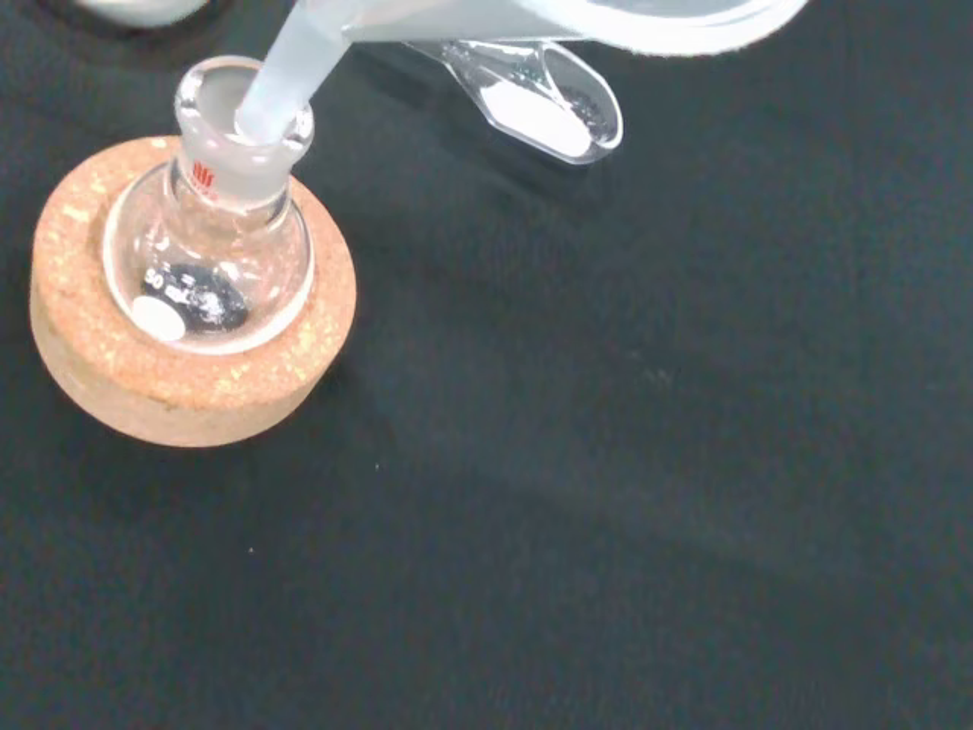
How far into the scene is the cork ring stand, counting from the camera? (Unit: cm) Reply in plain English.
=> 22 cm.
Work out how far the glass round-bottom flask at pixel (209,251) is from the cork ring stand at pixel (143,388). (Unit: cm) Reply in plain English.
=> About 4 cm apart.
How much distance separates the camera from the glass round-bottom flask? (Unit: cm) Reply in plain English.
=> 22 cm, roughly.
